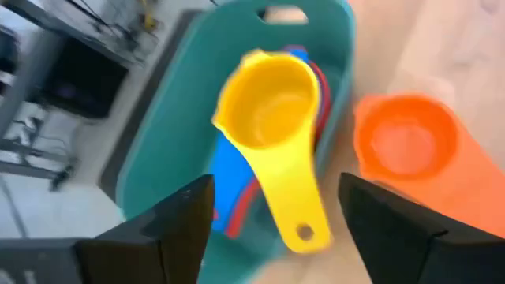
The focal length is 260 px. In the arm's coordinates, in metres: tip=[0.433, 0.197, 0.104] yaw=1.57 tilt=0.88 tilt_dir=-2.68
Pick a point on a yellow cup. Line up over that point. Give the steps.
Yellow cup: pixel (272, 118)
Going straight down, the gripper lands at: (312, 207)
Error right in the picture ~ -0.029 m
Error up in the picture ~ 0.072 m
Picture right, in the arm's axes = (cos(yaw), sin(yaw)) = (cos(1.57), sin(1.57)) = (0.001, 1.000)
Picture up, in the arm's axes = (-sin(yaw), cos(yaw)) = (-1.000, 0.001)
Move = error right * picture right + error up * picture up = -0.029 * (0.001, 1.000) + 0.072 * (-1.000, 0.001) = (-0.072, -0.029) m
Goal = tip + move = (0.433, 0.197) + (-0.072, -0.029) = (0.361, 0.168) m
Length of the move = sqrt((-0.072)**2 + (-0.029)**2) = 0.078 m
Lined up already (within 0.02 m)? 0.078 >= 0.02, so no
